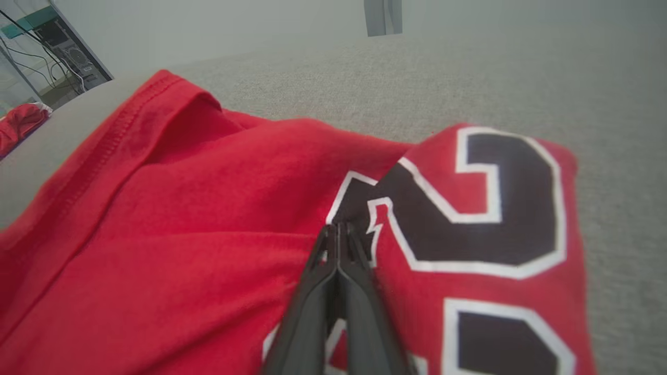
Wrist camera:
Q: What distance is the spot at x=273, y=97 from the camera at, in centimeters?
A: 19.2 cm.
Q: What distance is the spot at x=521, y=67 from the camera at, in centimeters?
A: 14.7 cm.
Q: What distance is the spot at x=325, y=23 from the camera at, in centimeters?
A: 55.3 cm.
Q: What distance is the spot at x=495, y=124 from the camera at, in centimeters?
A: 11.9 cm.
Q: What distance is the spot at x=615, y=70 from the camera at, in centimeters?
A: 12.8 cm.
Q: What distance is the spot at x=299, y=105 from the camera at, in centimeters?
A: 17.3 cm.
